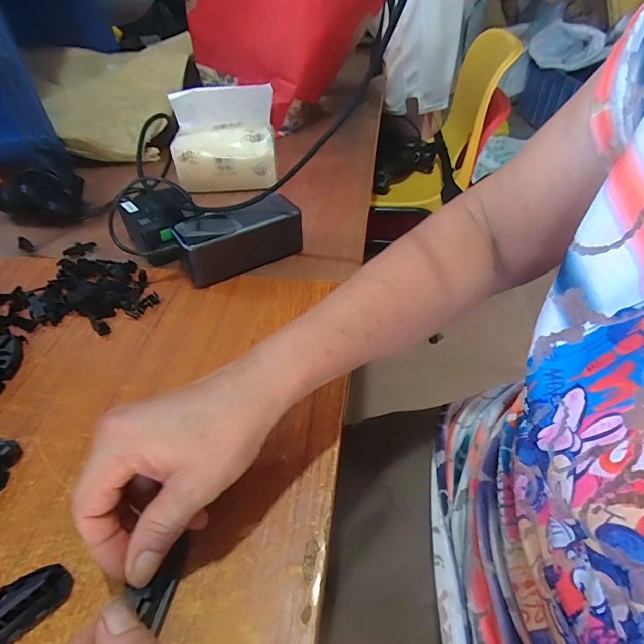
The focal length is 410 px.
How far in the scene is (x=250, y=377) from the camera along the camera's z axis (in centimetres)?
22.8

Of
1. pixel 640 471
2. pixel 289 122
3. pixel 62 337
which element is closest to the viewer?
pixel 640 471

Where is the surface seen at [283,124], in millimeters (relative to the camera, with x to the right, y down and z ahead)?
(-67, -346, 720)

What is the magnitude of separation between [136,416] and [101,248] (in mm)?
343

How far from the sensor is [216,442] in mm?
211

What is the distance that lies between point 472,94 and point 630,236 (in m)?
1.00

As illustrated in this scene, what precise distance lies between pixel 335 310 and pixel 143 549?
16.9 centimetres

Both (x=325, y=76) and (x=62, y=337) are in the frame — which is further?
(x=325, y=76)

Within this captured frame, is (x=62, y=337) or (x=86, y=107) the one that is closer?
(x=62, y=337)

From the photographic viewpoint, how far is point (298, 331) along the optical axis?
0.25m

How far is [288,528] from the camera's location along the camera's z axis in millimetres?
261

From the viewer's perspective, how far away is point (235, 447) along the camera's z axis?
0.22 meters

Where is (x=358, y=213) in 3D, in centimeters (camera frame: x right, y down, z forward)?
(4.8, -14.1, 53.3)

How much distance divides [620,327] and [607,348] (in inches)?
0.46

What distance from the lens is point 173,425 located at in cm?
20.8

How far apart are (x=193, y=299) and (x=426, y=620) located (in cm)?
34.5

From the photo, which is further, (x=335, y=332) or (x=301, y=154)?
(x=301, y=154)

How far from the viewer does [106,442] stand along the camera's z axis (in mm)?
205

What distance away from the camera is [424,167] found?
1047 millimetres

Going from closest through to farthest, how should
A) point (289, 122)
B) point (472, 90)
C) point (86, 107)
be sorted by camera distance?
point (86, 107), point (289, 122), point (472, 90)

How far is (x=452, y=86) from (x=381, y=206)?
508mm

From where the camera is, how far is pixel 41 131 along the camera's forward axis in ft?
1.97

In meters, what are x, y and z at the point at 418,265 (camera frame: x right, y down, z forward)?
(0.069, -0.040, 0.292)
